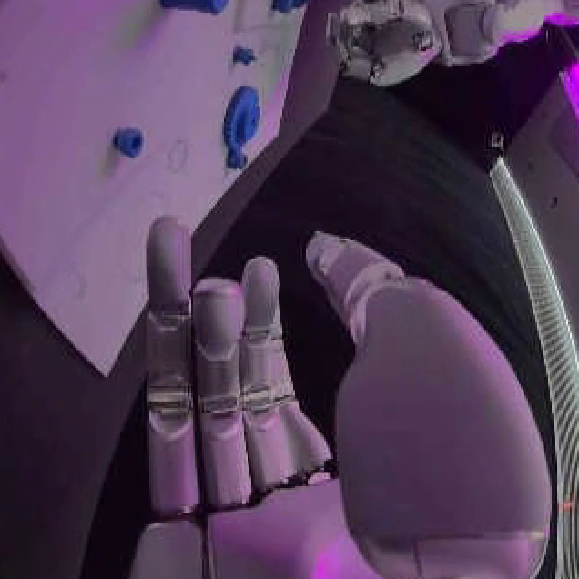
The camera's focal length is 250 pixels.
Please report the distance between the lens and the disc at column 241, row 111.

approximately 25.2 cm

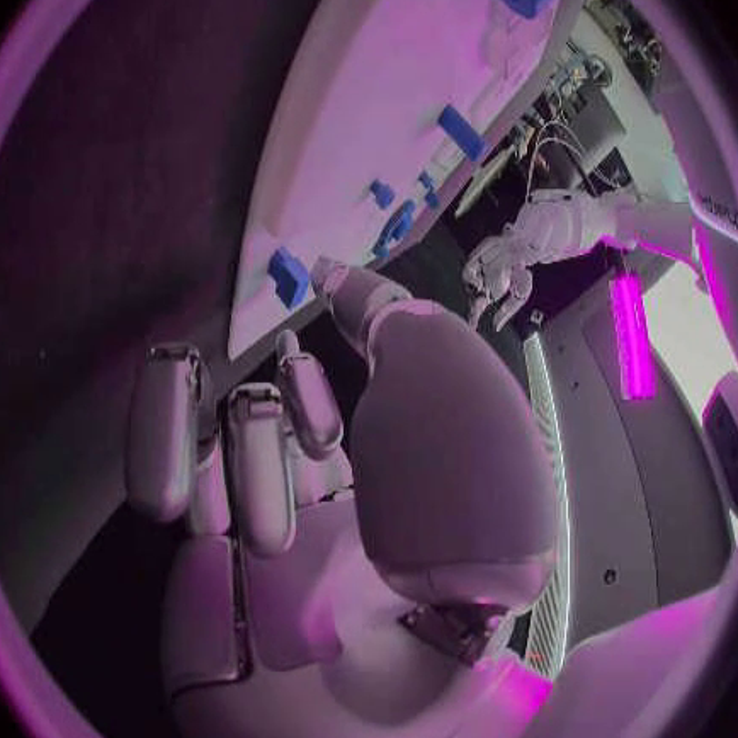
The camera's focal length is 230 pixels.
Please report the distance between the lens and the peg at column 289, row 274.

approximately 11.7 cm

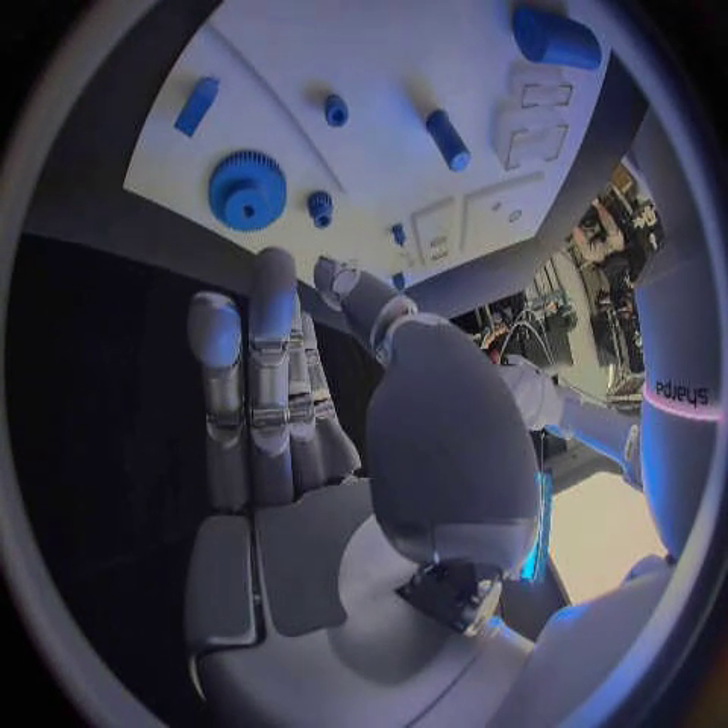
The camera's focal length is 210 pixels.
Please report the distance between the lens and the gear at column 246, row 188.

approximately 10.9 cm

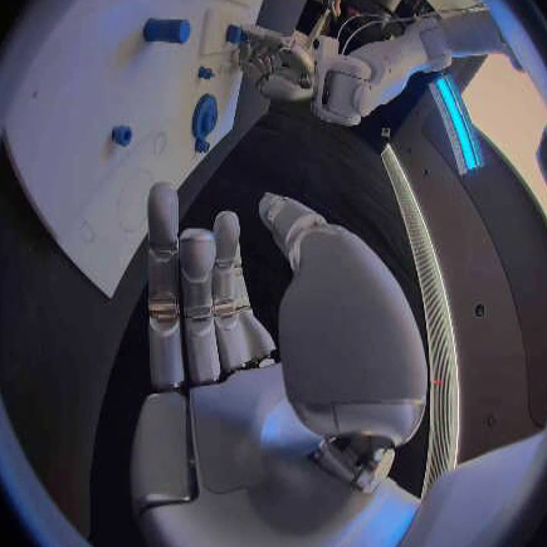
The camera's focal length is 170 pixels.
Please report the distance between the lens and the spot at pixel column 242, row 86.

approximately 30.1 cm

